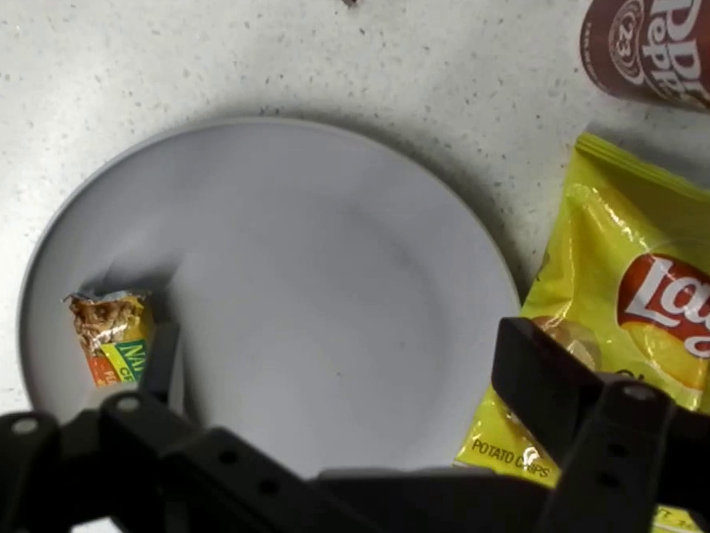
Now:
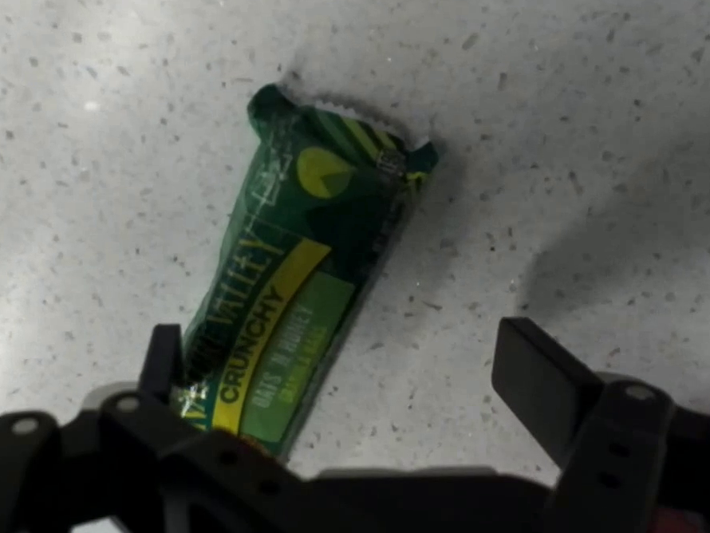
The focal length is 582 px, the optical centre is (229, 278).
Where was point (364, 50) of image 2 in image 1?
out of view
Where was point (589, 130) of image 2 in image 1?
out of view
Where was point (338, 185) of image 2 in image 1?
out of view
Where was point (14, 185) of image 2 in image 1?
out of view
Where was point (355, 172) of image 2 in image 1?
out of view
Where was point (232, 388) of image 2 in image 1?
out of view
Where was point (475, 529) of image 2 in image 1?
on the gripper
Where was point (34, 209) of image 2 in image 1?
out of view
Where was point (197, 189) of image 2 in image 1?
out of view
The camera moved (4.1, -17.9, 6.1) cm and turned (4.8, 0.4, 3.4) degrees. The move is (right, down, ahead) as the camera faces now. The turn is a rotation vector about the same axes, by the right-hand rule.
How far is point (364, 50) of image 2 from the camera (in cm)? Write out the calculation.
Match in image 1: out of view, so can't triangulate
Depth by eye ≈ 15.7 cm
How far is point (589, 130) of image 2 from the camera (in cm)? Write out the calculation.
Match in image 1: out of view, so can't triangulate
Depth by eye ≈ 15.8 cm
